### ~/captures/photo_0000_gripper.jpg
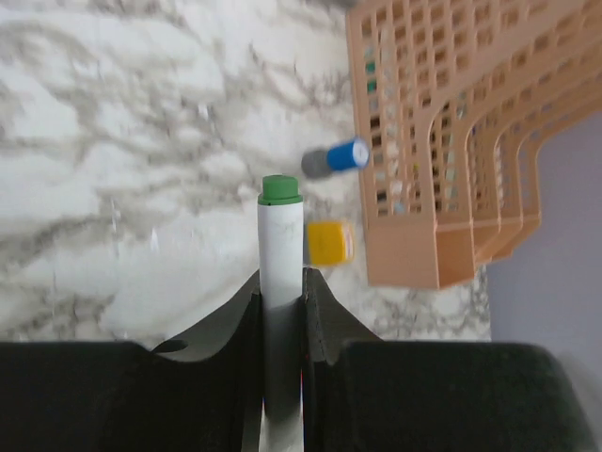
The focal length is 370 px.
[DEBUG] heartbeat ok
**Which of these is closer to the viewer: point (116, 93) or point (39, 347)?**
point (39, 347)

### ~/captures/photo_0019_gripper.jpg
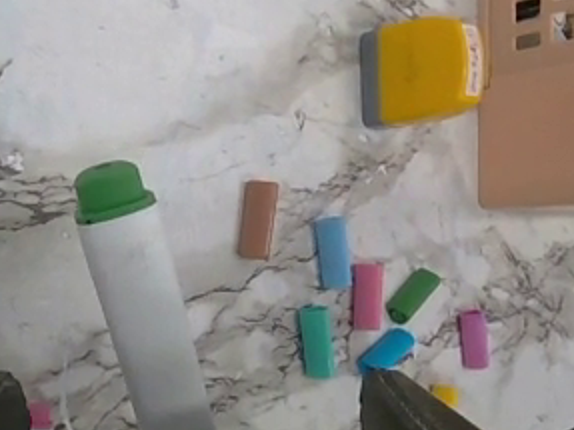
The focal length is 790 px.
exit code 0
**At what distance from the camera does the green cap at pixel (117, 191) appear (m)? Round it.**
0.12 m

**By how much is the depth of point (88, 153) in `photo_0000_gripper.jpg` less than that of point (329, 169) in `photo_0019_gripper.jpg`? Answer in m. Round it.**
0.11 m

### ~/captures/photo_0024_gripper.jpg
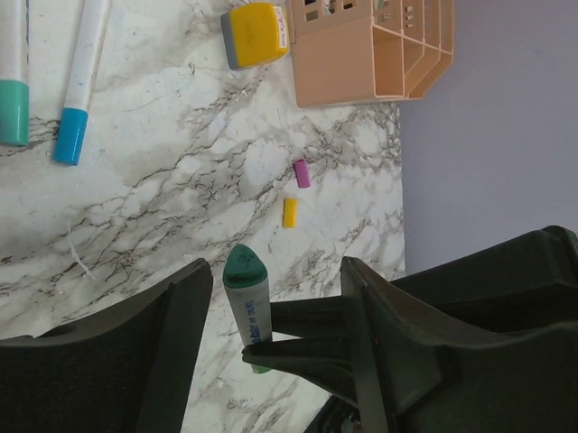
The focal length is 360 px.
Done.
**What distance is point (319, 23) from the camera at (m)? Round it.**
0.34 m

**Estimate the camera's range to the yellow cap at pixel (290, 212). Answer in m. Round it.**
0.37 m

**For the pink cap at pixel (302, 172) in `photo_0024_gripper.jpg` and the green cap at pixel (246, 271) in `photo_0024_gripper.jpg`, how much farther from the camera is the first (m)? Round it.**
0.28 m

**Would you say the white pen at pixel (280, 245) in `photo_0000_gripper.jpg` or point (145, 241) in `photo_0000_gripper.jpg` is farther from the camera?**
point (145, 241) in `photo_0000_gripper.jpg`

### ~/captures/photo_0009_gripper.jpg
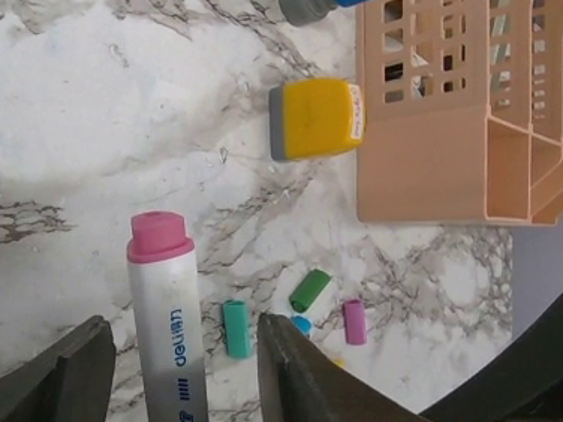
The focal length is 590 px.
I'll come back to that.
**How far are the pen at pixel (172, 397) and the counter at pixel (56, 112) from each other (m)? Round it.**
0.16 m

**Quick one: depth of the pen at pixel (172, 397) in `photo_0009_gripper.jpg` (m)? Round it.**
0.12 m

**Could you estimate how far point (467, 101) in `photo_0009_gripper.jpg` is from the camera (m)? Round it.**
0.38 m

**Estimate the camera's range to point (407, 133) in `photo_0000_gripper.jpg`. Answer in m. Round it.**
0.38 m

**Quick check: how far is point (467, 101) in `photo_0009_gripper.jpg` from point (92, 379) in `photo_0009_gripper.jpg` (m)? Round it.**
0.32 m

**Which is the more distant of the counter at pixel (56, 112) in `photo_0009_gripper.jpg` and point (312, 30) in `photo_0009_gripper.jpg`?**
point (312, 30) in `photo_0009_gripper.jpg`

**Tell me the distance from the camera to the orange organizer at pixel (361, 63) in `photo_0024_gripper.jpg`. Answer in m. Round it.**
0.32 m

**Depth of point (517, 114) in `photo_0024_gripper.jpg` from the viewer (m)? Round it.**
0.56 m

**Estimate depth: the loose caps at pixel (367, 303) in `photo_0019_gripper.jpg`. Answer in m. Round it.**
0.36 m

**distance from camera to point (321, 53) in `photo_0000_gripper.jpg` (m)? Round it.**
0.40 m

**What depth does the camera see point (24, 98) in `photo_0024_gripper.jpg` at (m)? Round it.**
0.18 m

